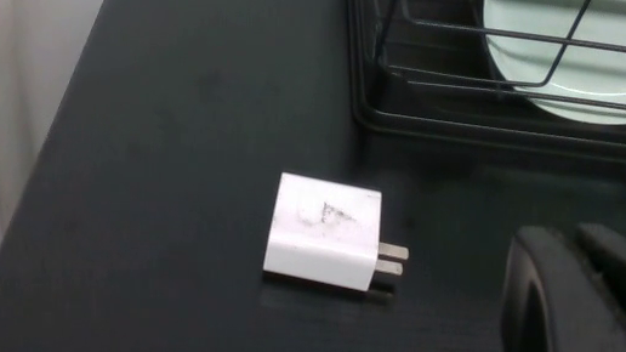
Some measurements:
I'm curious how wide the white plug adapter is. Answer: 52 millimetres
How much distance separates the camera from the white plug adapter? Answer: 357 millimetres
